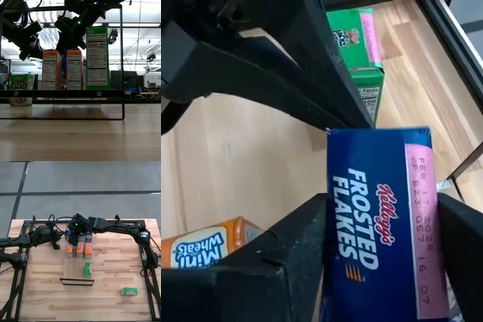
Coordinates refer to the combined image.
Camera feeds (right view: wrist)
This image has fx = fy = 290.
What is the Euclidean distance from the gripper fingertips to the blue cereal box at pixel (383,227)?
roughly 1.8 centimetres
